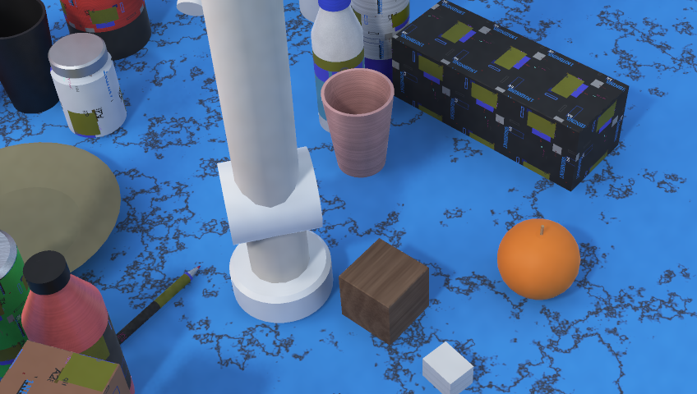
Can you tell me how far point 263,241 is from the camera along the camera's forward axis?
0.85m

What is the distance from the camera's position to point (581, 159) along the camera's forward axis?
96.5 centimetres

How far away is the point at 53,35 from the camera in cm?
119.1

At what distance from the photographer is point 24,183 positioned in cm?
102.2

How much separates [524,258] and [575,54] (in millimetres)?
344

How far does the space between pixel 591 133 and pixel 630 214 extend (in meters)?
0.08

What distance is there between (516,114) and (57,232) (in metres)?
0.44

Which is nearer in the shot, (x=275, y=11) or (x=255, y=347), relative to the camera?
(x=275, y=11)

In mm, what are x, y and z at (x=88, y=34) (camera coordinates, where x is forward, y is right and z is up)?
(1033, -255, 160)

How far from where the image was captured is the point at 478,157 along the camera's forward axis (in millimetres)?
1023

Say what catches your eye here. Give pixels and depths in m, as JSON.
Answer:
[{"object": "box", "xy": [509, 92], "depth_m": 0.970}, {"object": "cup", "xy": [358, 130], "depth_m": 0.957}]

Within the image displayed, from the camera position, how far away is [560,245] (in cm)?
86.3

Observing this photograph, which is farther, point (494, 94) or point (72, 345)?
point (494, 94)

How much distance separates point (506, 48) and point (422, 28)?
3.43 inches

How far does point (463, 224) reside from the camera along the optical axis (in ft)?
3.16

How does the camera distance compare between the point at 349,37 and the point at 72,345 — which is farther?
the point at 349,37

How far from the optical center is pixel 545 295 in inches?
34.32

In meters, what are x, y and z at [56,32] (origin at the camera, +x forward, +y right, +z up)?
(1.195, -0.332, 0.187)
